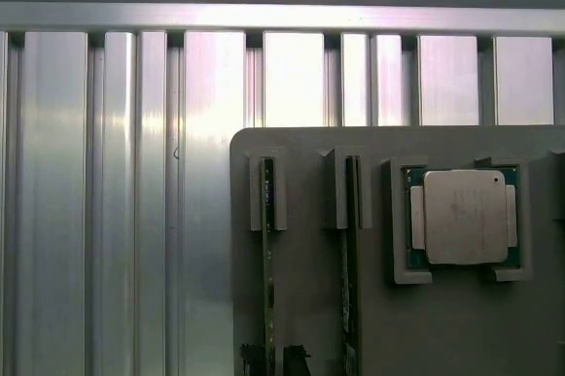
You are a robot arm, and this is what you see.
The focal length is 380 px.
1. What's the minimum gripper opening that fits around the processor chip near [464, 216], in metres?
0.038
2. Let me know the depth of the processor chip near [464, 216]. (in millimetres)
171
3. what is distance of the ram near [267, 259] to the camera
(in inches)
6.5
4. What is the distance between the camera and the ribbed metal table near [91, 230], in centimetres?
18.9
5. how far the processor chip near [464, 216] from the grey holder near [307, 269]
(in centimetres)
7.4
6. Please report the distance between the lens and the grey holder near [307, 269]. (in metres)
0.181
